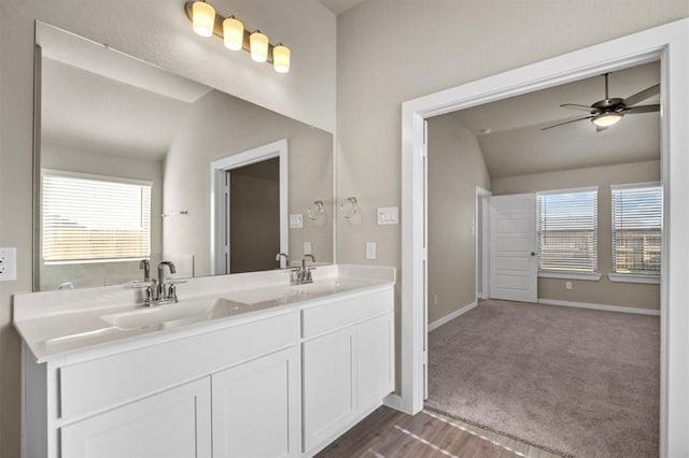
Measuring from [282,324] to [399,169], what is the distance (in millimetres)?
1309

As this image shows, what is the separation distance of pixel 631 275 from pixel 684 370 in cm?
494

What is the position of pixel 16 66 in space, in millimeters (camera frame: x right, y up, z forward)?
(-1228, 611, 1261)

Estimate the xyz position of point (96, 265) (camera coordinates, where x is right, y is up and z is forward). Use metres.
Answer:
(-1.08, -0.16, 1.47)

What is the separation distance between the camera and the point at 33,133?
1.31 metres

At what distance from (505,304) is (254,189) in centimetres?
522

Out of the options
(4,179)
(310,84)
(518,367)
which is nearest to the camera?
(4,179)

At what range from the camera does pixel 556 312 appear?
530 cm

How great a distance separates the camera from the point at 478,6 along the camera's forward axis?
1.96 metres

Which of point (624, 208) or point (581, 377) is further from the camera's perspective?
point (624, 208)

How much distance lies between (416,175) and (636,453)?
77.4 inches

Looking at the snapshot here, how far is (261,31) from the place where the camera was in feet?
6.89

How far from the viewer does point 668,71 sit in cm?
142

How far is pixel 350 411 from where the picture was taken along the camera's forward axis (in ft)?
6.24

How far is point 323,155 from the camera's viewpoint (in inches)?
102

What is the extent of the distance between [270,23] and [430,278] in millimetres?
3318

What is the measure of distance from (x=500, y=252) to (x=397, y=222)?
4881 millimetres

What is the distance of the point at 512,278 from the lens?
6.22 meters

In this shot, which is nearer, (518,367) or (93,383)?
(93,383)

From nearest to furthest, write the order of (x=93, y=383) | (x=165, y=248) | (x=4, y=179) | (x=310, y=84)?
(x=93, y=383), (x=4, y=179), (x=165, y=248), (x=310, y=84)

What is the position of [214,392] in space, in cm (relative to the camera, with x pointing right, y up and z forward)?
(-49, -62, 126)

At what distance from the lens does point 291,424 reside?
1.56 m

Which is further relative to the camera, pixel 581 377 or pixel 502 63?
pixel 581 377
